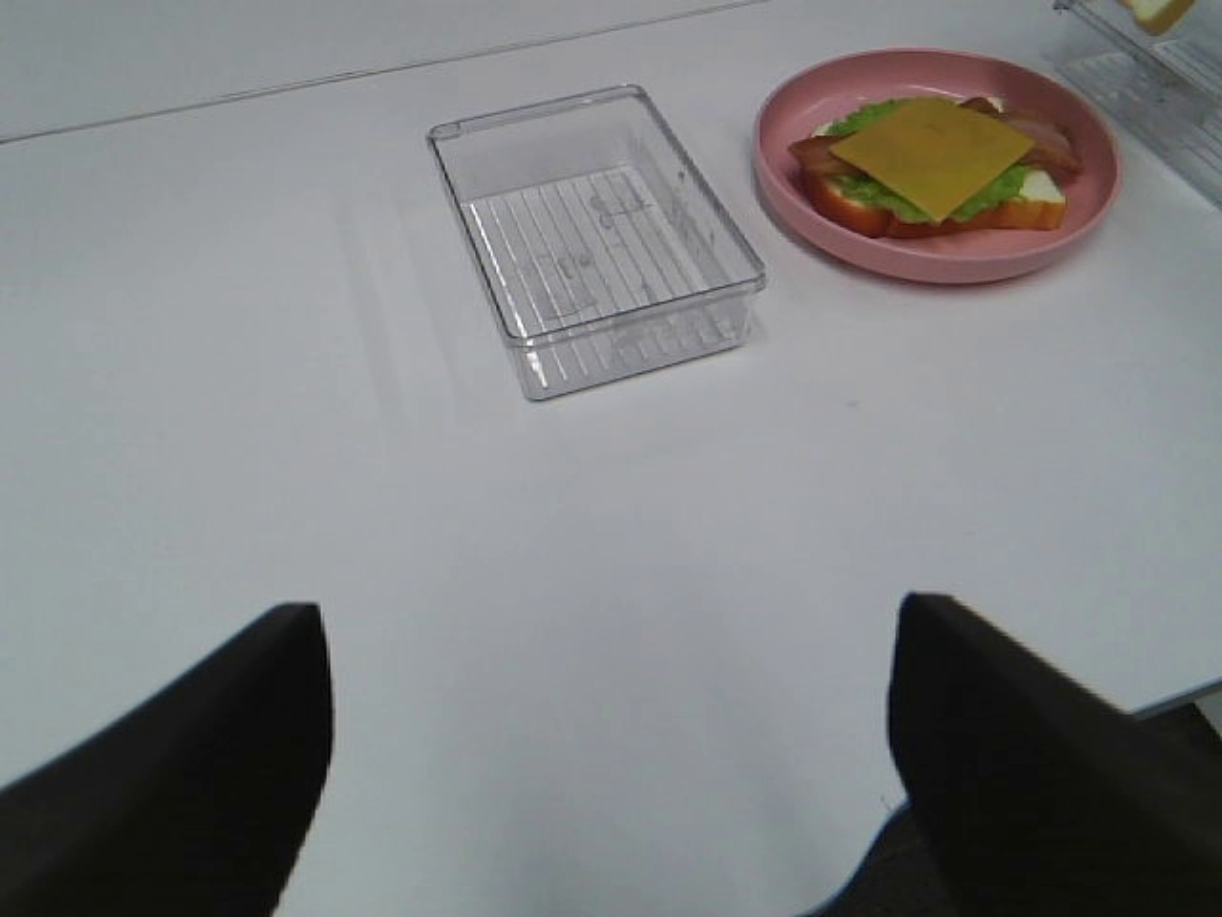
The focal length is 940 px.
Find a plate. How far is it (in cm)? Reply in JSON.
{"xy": [833, 86], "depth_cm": 62.1}
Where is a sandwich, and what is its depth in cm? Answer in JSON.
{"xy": [923, 167], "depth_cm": 53.2}
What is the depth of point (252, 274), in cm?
53.8
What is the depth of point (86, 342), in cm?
50.4
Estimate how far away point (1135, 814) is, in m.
0.07
